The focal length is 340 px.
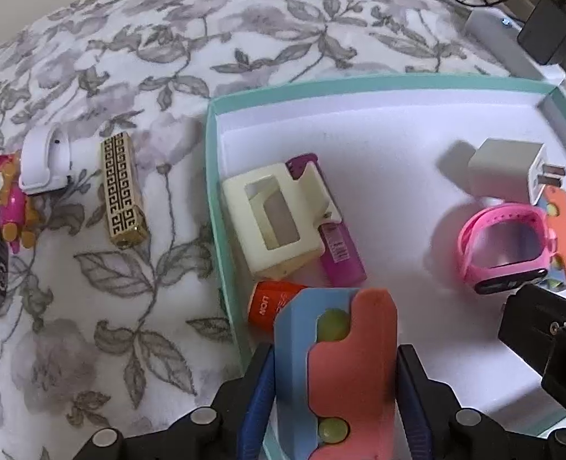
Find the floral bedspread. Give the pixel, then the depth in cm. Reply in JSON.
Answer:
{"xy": [104, 316], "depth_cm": 17.3}

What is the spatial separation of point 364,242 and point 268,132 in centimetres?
9.5

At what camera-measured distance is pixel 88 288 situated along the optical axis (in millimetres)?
180

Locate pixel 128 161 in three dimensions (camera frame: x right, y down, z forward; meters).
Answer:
(-0.098, -0.044, 0.197)

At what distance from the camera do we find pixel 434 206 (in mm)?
191

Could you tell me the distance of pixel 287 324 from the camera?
10.8 cm

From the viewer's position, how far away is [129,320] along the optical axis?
0.564 feet

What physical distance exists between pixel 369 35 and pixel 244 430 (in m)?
0.307

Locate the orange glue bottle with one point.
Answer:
[270, 308]

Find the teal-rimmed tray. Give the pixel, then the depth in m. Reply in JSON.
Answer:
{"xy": [215, 205], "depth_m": 0.167}

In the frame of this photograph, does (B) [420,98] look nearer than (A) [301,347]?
No

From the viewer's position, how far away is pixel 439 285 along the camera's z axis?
17.1 centimetres

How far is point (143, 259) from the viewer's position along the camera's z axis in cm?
18.6

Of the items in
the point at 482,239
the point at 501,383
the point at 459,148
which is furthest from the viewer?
the point at 459,148

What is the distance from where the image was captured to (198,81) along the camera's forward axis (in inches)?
9.53

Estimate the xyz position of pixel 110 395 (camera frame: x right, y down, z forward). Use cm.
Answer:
(-9.9, 8.7, 15.5)

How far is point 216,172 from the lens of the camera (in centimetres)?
18.1

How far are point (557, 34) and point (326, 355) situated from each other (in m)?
0.321

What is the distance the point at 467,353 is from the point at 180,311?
15.7 centimetres

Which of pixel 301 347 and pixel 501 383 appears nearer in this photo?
pixel 301 347

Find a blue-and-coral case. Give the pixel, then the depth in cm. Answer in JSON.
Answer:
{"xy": [342, 382], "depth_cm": 9.8}
